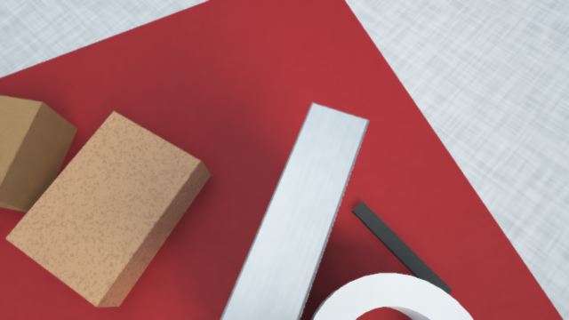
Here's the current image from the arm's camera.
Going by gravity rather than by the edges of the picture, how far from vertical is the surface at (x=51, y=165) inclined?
0 deg
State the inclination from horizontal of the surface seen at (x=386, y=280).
0 deg
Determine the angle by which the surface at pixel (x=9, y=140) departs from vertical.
90 deg
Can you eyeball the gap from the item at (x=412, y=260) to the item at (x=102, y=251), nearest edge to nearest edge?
5 in
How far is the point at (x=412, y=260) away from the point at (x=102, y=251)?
9 in
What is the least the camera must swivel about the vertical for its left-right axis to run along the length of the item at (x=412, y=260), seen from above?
49 deg
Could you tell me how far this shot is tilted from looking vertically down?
22 deg
